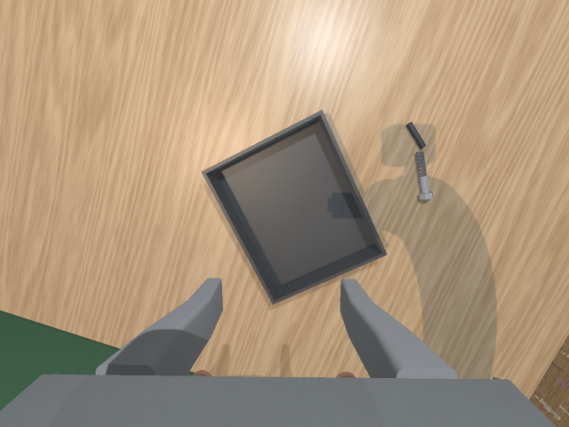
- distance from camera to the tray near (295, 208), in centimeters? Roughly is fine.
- 43 cm
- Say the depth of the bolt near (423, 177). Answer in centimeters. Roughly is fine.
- 40 cm
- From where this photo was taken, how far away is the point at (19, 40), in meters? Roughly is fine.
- 0.40 m
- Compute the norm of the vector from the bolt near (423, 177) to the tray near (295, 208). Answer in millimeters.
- 177 mm
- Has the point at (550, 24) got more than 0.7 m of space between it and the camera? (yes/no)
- no
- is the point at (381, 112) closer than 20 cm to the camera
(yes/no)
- no
